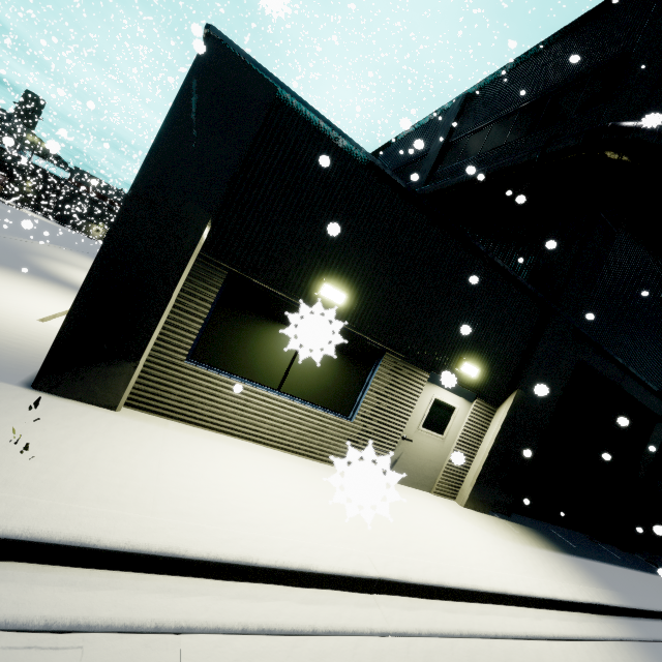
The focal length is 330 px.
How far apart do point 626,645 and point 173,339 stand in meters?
8.48

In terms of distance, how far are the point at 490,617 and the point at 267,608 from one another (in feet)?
10.3

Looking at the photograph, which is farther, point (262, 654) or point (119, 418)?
point (119, 418)

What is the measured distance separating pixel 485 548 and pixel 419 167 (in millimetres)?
16368

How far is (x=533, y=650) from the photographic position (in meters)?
4.04

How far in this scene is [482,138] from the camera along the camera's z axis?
516 inches

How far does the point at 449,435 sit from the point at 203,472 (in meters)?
5.27

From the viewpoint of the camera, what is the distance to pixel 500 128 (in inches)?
488

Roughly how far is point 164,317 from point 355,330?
2.99 metres

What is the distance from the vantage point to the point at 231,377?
515cm

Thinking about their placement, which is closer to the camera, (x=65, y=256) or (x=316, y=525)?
(x=316, y=525)

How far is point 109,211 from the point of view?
218 feet

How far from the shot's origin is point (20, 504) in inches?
94.0

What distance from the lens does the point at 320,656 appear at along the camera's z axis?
8.77 feet

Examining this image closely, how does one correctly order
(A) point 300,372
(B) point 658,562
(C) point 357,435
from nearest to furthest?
(A) point 300,372 < (C) point 357,435 < (B) point 658,562

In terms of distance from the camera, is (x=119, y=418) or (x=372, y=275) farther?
(x=372, y=275)

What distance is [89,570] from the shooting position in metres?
2.40

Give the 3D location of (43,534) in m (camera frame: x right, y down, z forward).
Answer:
(-1.96, 1.39, 2.27)

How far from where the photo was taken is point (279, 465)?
5066 millimetres

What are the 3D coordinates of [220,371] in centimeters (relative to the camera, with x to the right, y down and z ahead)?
(-169, 63, 507)

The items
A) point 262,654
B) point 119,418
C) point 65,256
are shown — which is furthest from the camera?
point 65,256

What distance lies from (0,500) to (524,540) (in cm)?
872

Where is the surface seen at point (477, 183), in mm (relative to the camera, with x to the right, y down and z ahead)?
(4526, -4557, 10234)
